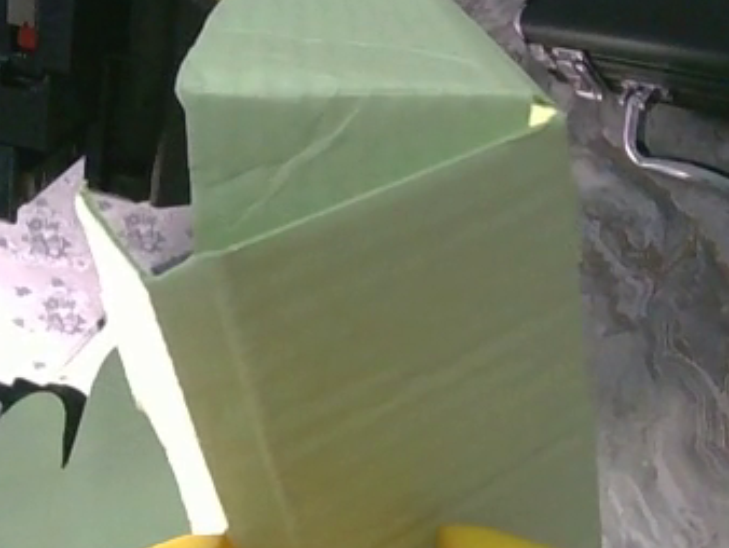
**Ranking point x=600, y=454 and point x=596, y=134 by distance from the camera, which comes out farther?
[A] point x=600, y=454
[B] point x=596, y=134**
B

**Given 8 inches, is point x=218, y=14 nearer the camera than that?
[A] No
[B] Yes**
B

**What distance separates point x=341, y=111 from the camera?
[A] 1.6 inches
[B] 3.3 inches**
B

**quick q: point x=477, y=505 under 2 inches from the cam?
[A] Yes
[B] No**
B

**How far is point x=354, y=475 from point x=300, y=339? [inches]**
0.7 inches.

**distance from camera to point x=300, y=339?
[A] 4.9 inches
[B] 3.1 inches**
B

